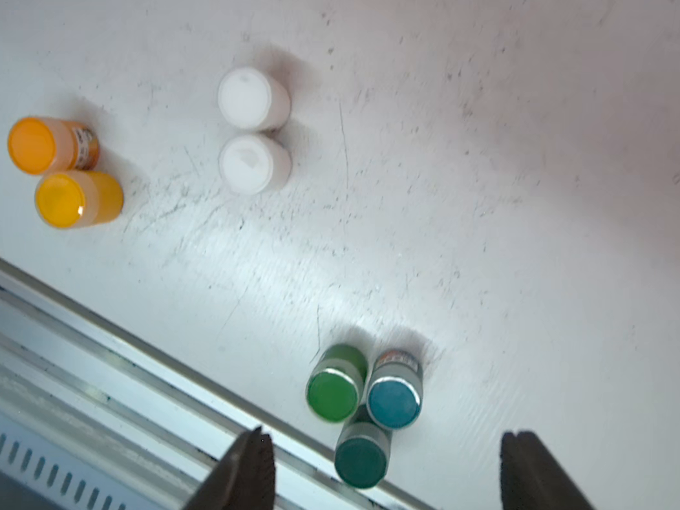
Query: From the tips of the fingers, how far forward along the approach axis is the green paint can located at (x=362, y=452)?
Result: Around 4.3 inches.
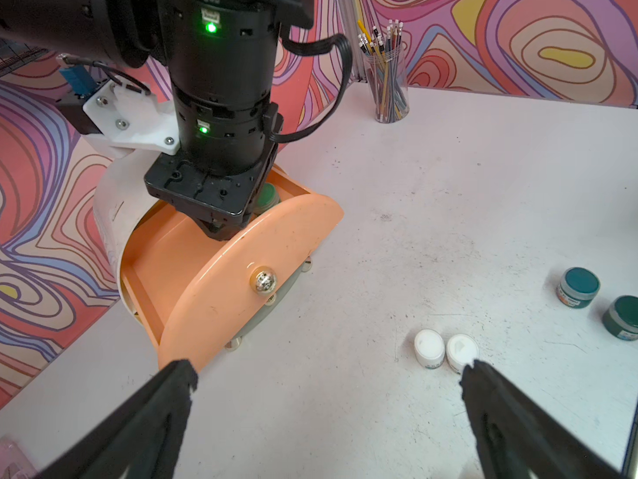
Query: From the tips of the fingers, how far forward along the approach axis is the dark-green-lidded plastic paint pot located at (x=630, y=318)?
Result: Around 6.2 inches.
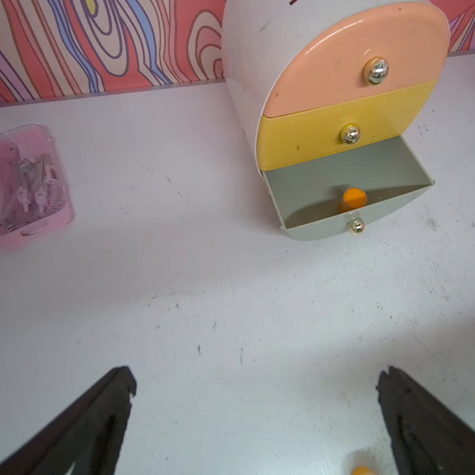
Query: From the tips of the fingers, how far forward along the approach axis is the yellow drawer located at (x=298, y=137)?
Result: Around 10.0 inches.
